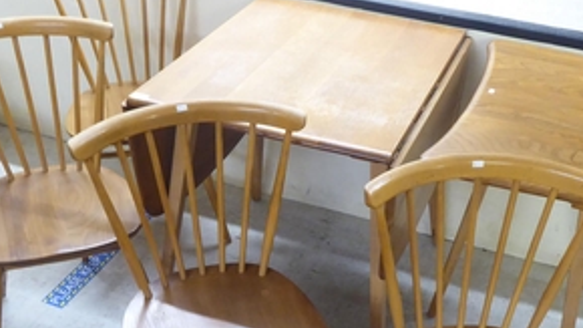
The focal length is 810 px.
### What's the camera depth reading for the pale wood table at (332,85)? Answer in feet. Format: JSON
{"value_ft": 5.6}

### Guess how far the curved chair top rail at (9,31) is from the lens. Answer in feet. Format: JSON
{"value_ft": 5.6}

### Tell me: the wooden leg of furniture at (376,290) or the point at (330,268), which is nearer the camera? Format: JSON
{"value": "wooden leg of furniture at (376,290)"}

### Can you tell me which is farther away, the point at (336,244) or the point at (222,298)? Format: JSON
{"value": "point at (336,244)"}

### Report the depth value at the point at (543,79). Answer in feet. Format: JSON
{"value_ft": 5.9}

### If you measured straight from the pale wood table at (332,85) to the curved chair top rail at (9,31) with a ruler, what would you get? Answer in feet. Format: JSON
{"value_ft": 2.3}

